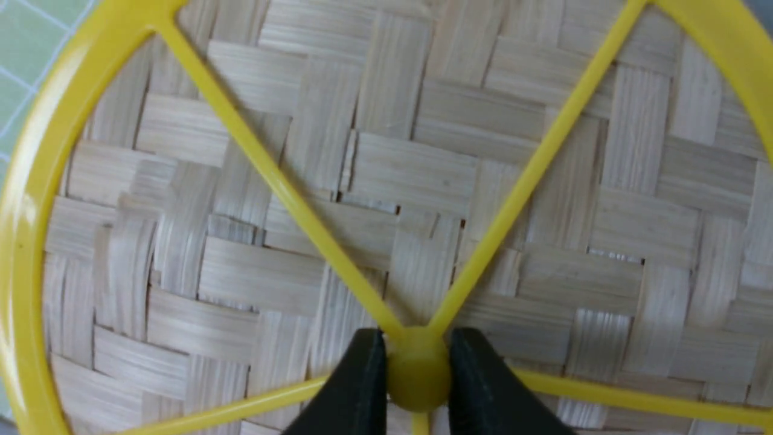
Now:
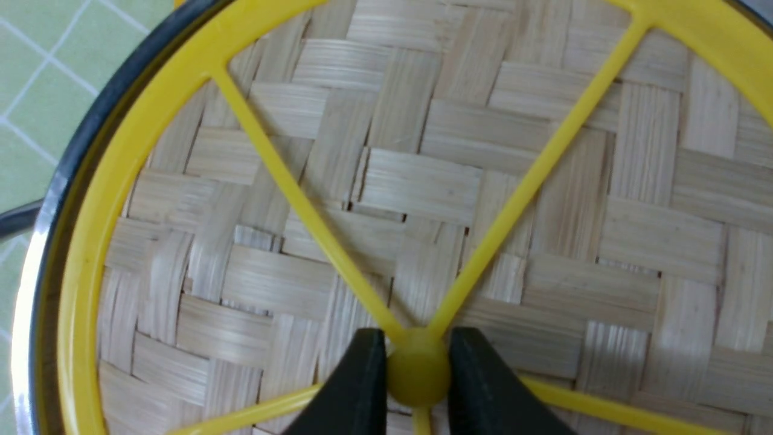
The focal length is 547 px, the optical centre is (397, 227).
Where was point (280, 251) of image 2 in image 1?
[263, 244]
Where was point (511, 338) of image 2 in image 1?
moved
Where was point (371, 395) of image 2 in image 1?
on the gripper
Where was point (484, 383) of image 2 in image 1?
on the gripper
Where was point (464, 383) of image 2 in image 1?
on the gripper
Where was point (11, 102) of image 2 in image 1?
out of view
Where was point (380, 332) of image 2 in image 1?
on the gripper
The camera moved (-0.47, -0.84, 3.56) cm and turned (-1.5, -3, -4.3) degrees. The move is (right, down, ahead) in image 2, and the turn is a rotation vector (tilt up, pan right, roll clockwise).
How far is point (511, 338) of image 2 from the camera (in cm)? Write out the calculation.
Same point in image 1: it moved, so can't triangulate
Depth ~ 12.0 cm
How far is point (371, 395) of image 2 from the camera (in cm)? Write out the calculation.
Same point in image 1: it moves with the camera, so can't triangulate
Depth ~ 8.8 cm
